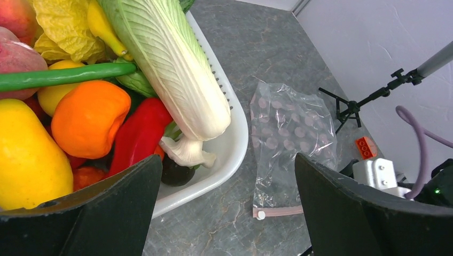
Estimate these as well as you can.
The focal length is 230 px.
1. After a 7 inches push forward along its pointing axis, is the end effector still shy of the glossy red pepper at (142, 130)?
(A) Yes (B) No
(B)
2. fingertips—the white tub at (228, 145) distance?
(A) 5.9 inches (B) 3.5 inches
(A)
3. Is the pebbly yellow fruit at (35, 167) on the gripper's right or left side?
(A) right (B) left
(B)
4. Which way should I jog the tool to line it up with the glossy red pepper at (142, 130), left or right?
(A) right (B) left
(B)
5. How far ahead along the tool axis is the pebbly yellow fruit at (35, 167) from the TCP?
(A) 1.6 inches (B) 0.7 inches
(B)
